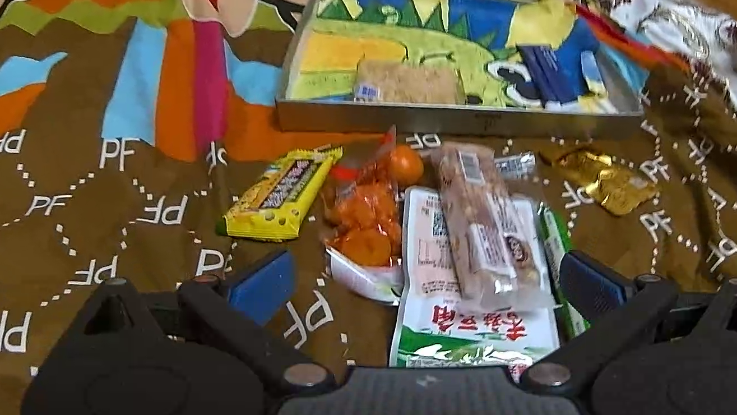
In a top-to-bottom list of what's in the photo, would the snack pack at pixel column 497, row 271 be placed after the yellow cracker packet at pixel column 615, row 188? yes
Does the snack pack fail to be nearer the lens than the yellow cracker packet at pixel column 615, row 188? no
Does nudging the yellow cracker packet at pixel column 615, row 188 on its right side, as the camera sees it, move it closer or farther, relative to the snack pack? closer
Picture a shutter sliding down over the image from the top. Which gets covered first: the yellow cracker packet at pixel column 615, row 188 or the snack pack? the yellow cracker packet
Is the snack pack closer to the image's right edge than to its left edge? yes
